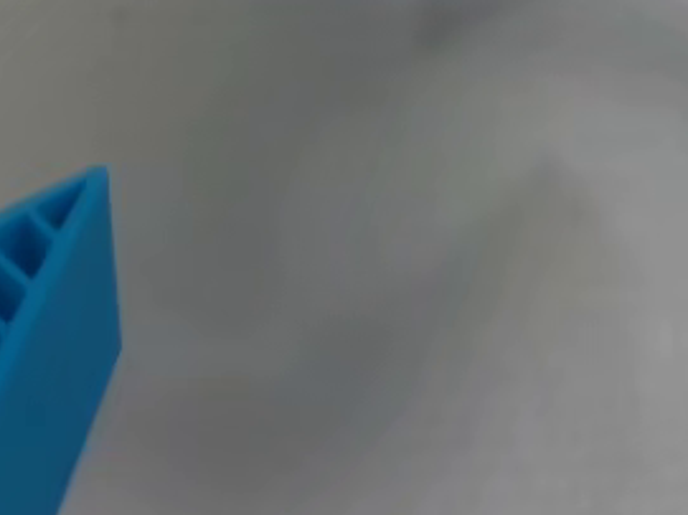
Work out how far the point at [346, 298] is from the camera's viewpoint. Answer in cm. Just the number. 26.8
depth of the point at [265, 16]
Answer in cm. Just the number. 24.6
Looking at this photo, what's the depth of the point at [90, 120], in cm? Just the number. 25.5
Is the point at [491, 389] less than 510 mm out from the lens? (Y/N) Y.
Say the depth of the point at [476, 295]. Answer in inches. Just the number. 10.5
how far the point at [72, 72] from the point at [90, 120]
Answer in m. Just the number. 0.009
